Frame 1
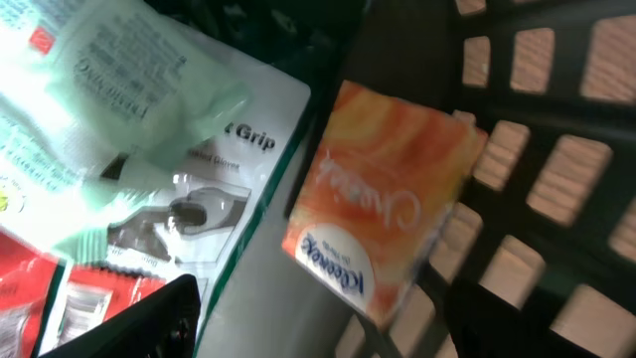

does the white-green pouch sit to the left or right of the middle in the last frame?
Left
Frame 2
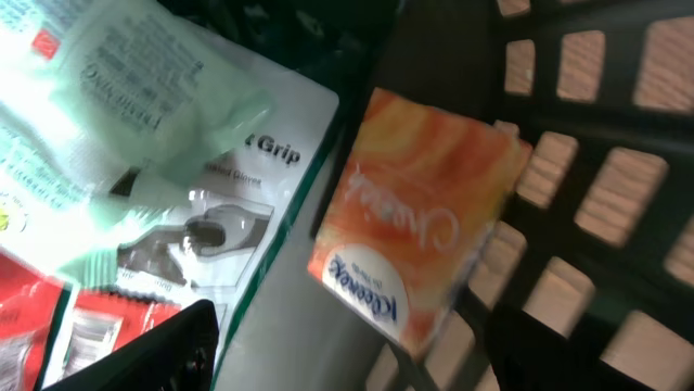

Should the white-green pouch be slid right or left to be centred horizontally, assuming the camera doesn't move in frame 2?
Right
